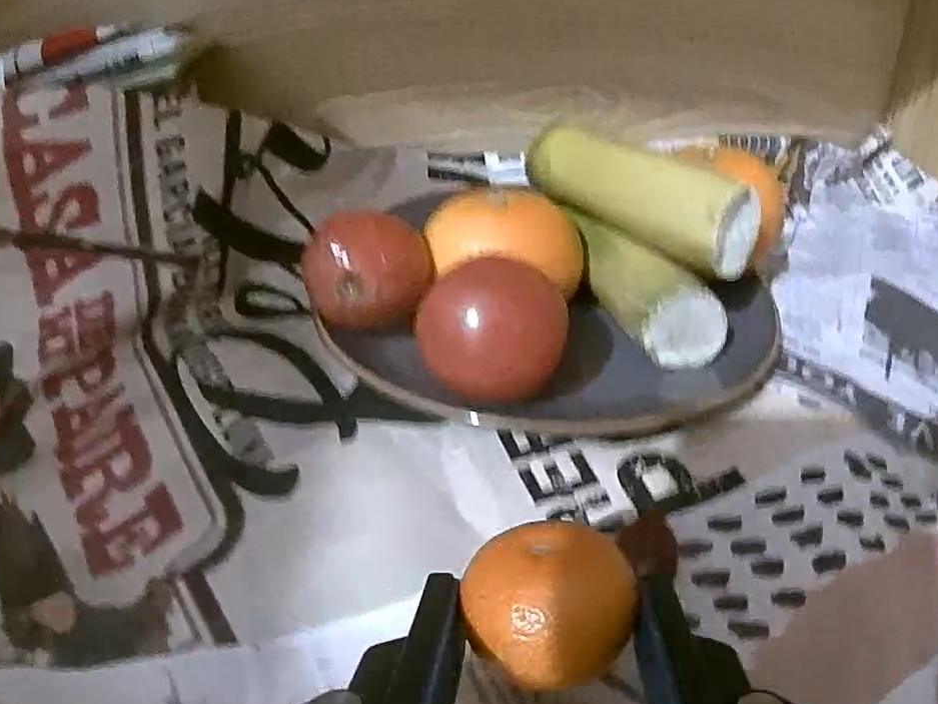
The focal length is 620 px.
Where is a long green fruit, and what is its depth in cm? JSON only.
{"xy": [687, 211], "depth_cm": 19.5}
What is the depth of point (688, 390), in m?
0.216
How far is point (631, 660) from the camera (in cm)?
15.1
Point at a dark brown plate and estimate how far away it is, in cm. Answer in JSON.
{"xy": [603, 388], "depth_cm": 21.9}
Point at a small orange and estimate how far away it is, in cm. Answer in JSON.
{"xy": [548, 595], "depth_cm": 10.0}
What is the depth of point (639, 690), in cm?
14.6
